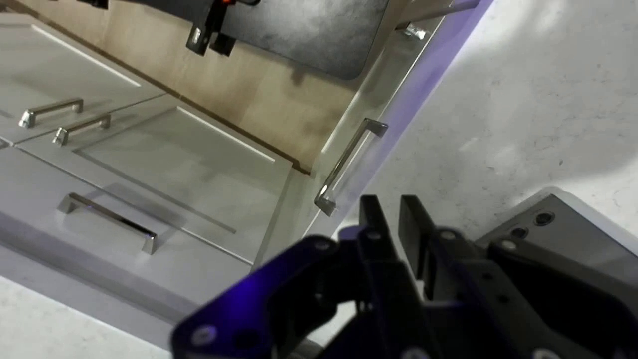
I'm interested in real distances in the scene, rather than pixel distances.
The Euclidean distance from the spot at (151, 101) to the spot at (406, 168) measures 41.8 inches.
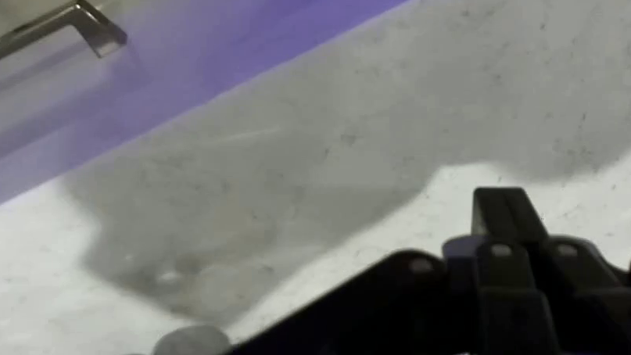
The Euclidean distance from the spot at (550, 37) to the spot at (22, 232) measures 8.4 inches.
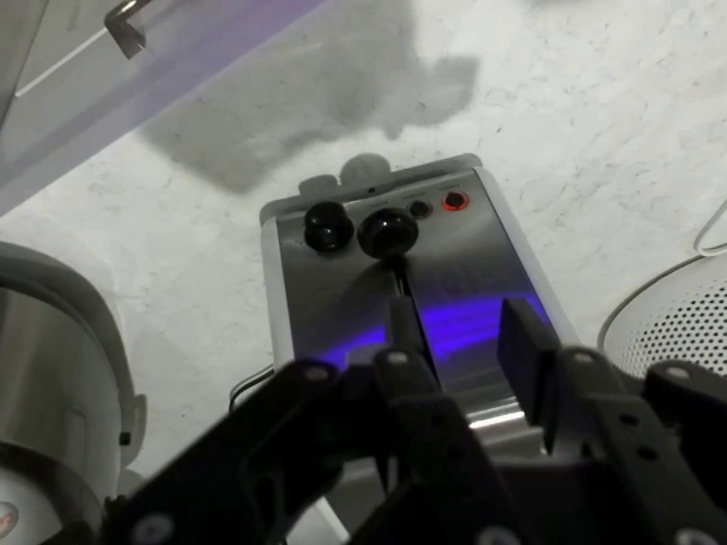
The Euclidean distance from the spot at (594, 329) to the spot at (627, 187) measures 8.6 inches.
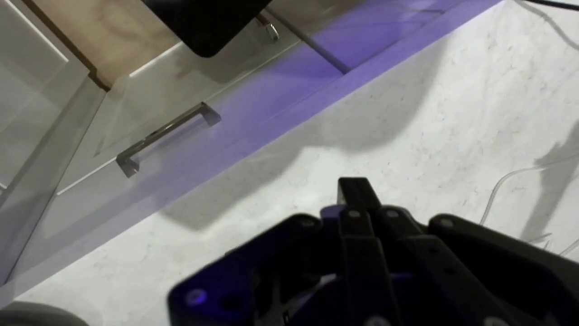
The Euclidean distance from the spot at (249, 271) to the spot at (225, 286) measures 0.3 inches.
